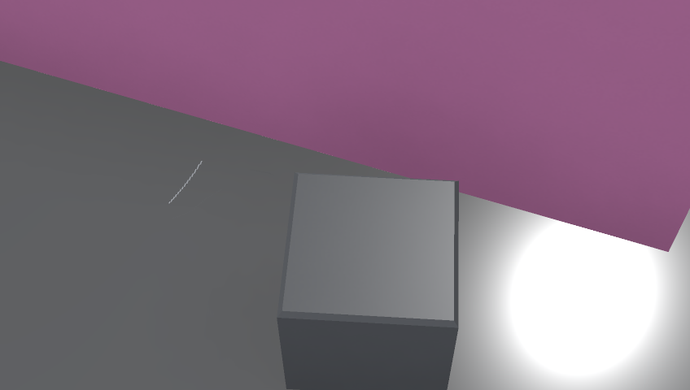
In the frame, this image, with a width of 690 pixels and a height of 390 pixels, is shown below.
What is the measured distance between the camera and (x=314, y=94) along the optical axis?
0.853ft

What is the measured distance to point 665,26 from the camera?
20.2 centimetres

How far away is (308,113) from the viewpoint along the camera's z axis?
26.7cm

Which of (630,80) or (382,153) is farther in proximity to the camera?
(382,153)

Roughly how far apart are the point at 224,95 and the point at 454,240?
89mm

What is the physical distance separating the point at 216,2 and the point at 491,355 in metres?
0.111

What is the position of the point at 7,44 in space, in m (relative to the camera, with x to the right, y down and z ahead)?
(-0.100, -0.045, 0.292)

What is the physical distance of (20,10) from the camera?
276 mm

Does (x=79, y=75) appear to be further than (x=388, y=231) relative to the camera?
Yes

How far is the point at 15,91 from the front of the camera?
294 millimetres

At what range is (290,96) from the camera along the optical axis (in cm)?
26.4

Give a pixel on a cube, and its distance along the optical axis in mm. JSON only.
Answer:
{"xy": [369, 283], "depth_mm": 211}

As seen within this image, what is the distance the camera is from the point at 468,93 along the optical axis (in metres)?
0.238

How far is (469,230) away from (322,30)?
68 mm

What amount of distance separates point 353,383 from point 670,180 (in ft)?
0.297

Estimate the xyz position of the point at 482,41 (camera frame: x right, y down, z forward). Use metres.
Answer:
(0.031, -0.035, 0.223)

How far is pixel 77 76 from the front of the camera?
0.293 meters

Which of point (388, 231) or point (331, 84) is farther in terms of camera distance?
point (331, 84)
